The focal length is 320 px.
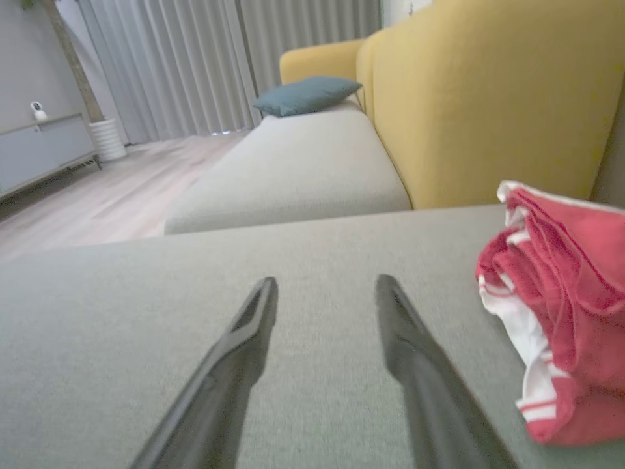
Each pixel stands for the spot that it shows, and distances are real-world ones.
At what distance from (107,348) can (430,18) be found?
2.290ft

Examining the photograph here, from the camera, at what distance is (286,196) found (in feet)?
2.297

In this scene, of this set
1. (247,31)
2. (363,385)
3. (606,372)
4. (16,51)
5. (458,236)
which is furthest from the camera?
(247,31)

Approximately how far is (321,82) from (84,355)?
1790 millimetres

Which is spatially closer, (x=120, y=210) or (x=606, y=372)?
(x=606, y=372)

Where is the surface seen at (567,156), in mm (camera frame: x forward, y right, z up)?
(532, 433, 134)

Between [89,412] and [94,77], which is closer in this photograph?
[89,412]

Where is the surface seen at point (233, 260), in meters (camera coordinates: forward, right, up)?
(0.412, -0.101, -0.033)

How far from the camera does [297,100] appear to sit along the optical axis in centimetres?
166.6

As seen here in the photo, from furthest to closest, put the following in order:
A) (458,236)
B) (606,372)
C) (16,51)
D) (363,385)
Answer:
(16,51) → (458,236) → (363,385) → (606,372)

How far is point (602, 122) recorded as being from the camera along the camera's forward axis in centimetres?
50.7

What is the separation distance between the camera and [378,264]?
354 millimetres

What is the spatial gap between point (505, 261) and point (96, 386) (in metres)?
0.364

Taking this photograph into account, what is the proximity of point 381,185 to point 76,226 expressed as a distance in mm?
1775

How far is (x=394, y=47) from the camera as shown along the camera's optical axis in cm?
90.7

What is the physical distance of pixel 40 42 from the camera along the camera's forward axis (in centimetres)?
286.8

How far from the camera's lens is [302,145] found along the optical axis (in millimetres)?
1003

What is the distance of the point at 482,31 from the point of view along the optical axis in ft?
1.565

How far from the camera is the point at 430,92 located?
55.9 centimetres

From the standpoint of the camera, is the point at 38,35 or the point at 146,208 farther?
the point at 38,35

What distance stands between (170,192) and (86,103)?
6.232 ft

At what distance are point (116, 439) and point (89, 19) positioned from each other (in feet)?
14.966

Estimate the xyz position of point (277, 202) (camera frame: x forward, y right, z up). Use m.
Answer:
(0.693, -0.075, 0.068)
